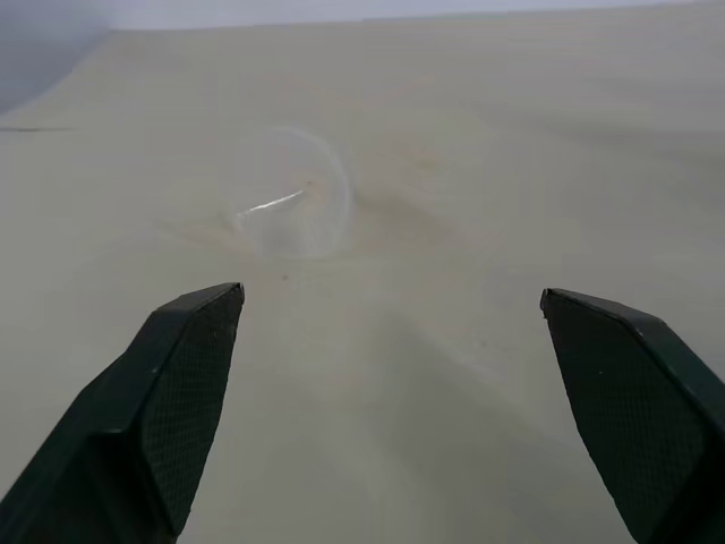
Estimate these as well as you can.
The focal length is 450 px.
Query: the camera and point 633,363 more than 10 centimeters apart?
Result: no
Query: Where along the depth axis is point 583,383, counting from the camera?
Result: Its depth is about 8.4 centimeters.
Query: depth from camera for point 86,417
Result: That's 5.6 centimeters.
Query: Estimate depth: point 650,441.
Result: Close to 6.5 centimeters.
